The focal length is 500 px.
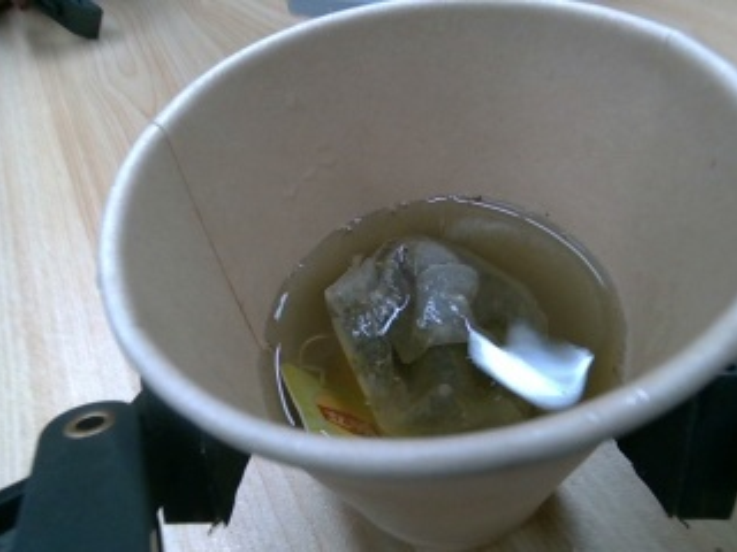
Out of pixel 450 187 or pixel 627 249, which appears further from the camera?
pixel 450 187

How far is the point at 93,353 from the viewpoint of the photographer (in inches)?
6.15

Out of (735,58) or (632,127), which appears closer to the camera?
(632,127)

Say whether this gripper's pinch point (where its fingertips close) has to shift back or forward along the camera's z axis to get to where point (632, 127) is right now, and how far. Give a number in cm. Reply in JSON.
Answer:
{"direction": "back", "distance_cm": 3.2}

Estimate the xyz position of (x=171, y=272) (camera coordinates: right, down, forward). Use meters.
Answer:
(-0.029, -0.001, 0.075)

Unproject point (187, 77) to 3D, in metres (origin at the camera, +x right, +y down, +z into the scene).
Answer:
(-0.093, -0.102, 0.258)

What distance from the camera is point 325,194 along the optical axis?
105mm

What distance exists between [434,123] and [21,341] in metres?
0.149

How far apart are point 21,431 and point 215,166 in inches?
4.33

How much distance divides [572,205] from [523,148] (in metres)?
0.015

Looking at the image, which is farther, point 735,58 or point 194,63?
point 194,63

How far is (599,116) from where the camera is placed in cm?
8.4

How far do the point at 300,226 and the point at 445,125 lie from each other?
36mm

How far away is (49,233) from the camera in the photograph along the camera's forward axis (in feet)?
0.640

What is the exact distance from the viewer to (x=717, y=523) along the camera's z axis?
9.3cm

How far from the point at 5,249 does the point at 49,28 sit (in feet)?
0.684

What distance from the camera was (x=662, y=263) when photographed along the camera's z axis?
0.078 metres

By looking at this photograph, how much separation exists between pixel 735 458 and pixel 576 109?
0.060 m

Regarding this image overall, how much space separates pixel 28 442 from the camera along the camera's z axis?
0.140 metres

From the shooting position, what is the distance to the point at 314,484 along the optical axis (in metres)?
0.122

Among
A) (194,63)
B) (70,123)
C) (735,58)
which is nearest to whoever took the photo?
(735,58)

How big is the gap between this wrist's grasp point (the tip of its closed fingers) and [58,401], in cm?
11.2

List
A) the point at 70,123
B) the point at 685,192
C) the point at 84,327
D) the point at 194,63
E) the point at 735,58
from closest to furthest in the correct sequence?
the point at 685,192 < the point at 84,327 < the point at 735,58 < the point at 70,123 < the point at 194,63

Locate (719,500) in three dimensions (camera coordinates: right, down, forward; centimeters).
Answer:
(5.0, 3.2, 7.0)

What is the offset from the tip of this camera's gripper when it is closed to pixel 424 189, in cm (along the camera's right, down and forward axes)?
(0.1, -2.6, 0.1)

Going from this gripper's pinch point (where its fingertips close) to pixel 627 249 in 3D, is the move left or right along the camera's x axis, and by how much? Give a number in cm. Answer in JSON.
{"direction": "right", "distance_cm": 3.4}

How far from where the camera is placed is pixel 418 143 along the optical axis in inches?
4.05
